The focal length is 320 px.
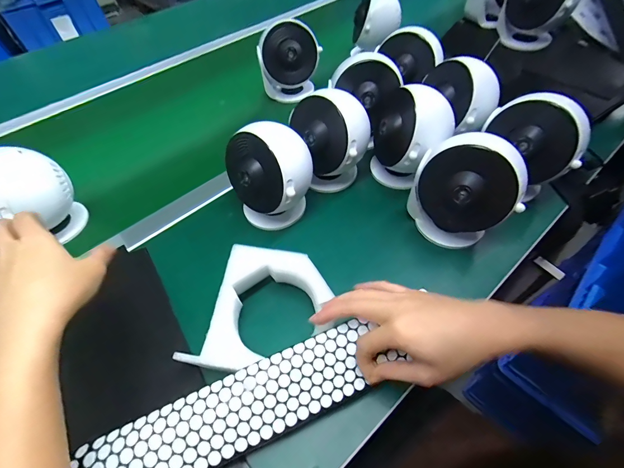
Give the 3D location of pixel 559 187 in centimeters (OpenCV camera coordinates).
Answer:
(34.9, -6.6, 44.6)

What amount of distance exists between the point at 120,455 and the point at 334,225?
0.333 meters

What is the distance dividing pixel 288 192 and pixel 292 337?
161 millimetres

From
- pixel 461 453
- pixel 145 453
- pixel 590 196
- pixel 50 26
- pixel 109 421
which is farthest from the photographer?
pixel 50 26

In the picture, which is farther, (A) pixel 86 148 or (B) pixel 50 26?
(B) pixel 50 26

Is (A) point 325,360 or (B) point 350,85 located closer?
(A) point 325,360

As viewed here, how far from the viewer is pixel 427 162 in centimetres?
34.7

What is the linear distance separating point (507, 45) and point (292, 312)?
0.657 m

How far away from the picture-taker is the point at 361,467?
378 mm

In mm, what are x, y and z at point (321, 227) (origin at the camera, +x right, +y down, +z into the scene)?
(13, -10, 461)

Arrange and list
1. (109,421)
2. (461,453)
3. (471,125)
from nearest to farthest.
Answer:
(109,421)
(461,453)
(471,125)

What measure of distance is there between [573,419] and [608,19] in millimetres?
673

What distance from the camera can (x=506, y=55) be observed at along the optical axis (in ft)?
2.076

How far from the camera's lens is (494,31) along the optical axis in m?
0.611

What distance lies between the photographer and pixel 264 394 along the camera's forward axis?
262 mm

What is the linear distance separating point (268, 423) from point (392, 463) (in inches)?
8.37

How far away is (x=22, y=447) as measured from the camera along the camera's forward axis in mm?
178

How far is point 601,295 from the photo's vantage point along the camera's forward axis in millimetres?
538

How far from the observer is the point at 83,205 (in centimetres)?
47.3

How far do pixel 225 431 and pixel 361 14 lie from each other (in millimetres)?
718

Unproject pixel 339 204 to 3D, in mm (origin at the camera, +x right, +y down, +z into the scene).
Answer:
(39, -43, 452)

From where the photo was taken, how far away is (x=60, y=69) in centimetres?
92.1

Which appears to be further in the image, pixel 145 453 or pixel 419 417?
pixel 419 417
